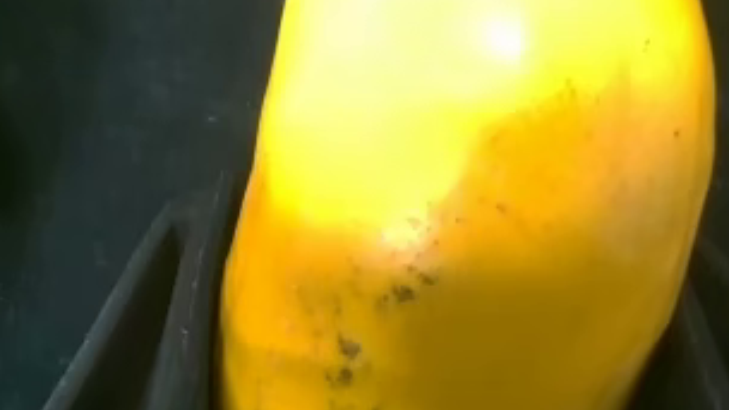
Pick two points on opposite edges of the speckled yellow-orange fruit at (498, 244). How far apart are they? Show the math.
Real span ≈ 5.6 cm
Opposite edges: (248, 189), (682, 285)
Span in pixels = sqrt((682 - 248)^2 + (285 - 189)^2) = 444 px
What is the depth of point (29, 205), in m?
0.13
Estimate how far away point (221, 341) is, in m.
0.10
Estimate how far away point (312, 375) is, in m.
0.10
